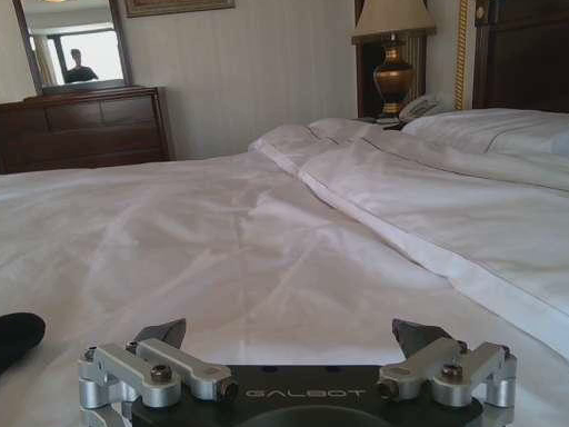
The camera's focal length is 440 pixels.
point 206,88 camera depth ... 3.47 metres
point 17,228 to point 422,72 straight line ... 2.23 metres
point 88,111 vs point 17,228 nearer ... point 17,228
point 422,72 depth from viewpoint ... 2.49 metres
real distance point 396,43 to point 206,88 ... 1.66 metres
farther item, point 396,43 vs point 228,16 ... point 228,16
